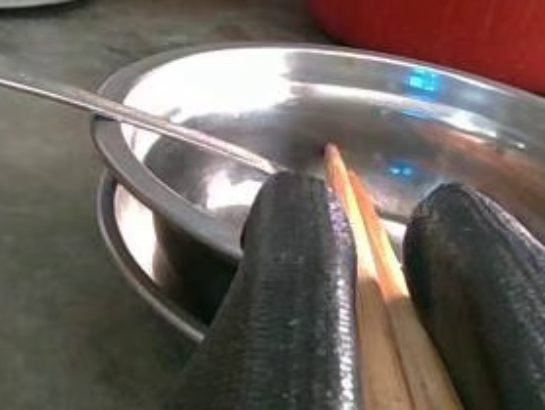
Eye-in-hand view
**Question:** distance from camera to the surface at column 309, row 393?
(A) 3.2 cm
(B) 6.2 cm
(C) 1.6 cm
(D) 12.1 cm
**Answer:** B

**Question:** camera to the surface at column 247, row 63 distance pls
(A) 79.8 cm
(B) 44.4 cm
(C) 143.5 cm
(D) 24.7 cm
**Answer:** D

**Question:** Let me know the depth of the surface at column 286, row 403.
(A) 3.4 cm
(B) 1.0 cm
(C) 6.2 cm
(D) 1.8 cm
**Answer:** C

**Question:** How long would a straight line from the surface at column 145, row 32 to the surface at column 286, row 403 be?
(A) 59.2 cm
(B) 86.3 cm
(C) 40.6 cm
**Answer:** C

**Question:** Now find how far the surface at column 309, row 393 is from the surface at column 510, row 346.
(A) 8.0 cm
(B) 4.8 cm
(C) 2.9 cm
(D) 1.7 cm
**Answer:** D

**Question:** Who is nearer to the camera, the surface at column 167, row 43 or the surface at column 448, row 325?
(A) the surface at column 448, row 325
(B) the surface at column 167, row 43
**Answer:** A

